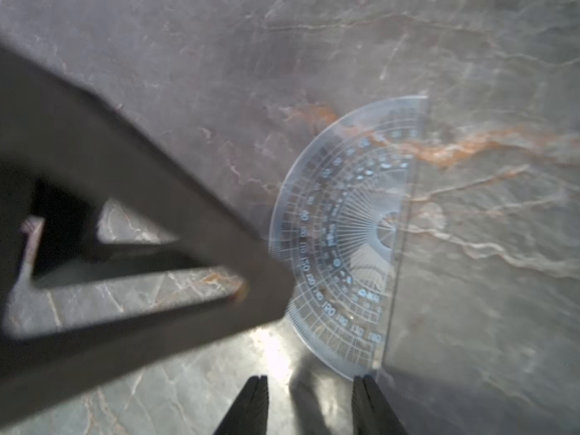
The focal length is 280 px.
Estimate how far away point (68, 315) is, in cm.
16.4
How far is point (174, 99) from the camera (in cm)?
16.8
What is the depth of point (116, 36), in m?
0.21
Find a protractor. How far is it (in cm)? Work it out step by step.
Position in the image: (340, 204)
Edges: (315, 354), (359, 108)
Size in pixels = √((359 − 315)² + (354 − 108)²) = 250 px
Actual size ≈ 9.7 cm
Depth = focal length × actual size ÷ size in pixels = 280 × 9.7 ÷ 250 = 10.9 cm
